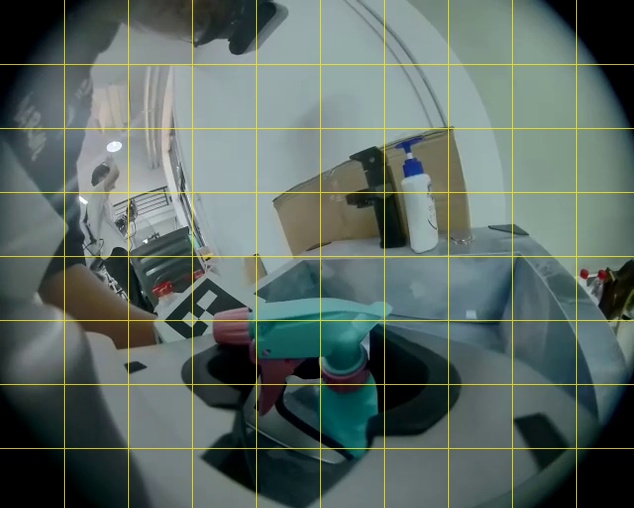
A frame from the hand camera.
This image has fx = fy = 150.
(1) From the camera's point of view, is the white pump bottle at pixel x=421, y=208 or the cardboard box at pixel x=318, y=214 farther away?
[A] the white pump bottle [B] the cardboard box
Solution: B
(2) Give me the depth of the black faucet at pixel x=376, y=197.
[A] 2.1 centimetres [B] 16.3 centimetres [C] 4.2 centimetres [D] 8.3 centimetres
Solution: B
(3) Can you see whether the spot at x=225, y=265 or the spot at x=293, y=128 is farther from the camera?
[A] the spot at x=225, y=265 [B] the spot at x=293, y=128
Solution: A
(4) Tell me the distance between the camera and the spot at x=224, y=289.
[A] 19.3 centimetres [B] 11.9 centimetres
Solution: B
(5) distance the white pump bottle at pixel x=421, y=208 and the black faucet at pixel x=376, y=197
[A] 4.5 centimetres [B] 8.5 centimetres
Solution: B
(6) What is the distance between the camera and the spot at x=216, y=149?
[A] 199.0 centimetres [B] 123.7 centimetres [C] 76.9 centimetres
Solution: C
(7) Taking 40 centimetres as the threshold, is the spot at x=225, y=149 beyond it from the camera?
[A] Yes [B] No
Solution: A
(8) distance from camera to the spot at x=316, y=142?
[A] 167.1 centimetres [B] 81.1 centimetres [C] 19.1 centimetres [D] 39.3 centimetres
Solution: D
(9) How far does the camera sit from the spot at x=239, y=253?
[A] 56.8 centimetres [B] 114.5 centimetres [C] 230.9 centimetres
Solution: B
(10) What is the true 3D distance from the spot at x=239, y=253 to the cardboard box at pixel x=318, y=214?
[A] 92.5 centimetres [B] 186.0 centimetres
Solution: A
